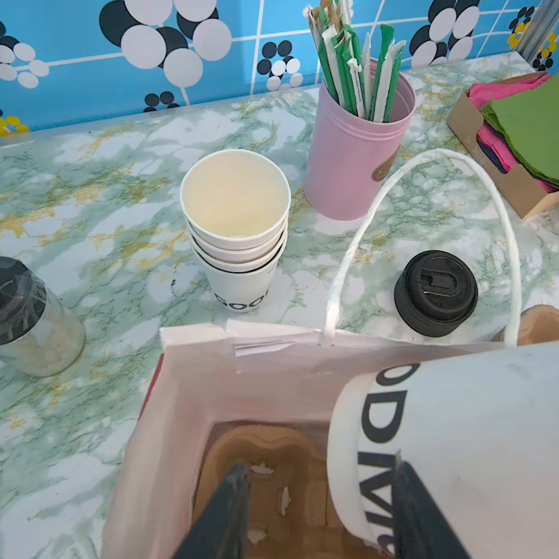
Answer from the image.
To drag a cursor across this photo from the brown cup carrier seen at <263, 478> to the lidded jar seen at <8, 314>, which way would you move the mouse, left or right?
left
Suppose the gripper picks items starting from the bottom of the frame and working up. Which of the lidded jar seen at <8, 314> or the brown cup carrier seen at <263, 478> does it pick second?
the lidded jar
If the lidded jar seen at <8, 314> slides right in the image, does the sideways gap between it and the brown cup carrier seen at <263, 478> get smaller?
yes
